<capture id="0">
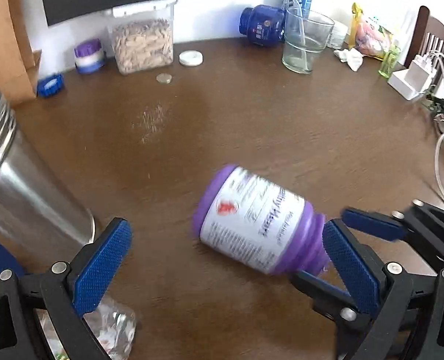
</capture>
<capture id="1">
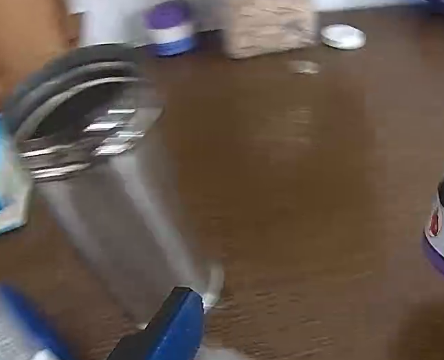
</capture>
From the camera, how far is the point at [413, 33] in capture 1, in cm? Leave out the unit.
42.5
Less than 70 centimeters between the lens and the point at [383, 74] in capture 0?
Yes
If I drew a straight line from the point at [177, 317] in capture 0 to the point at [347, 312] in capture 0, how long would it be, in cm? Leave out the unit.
12.4
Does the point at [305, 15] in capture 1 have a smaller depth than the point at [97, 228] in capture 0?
No
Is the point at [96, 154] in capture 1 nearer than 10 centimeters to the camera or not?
No
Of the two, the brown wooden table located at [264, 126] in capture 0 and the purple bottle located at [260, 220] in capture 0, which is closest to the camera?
purple bottle
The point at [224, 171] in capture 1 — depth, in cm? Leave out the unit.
32.1
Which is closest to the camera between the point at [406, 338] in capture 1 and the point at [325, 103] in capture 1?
point at [406, 338] in capture 1
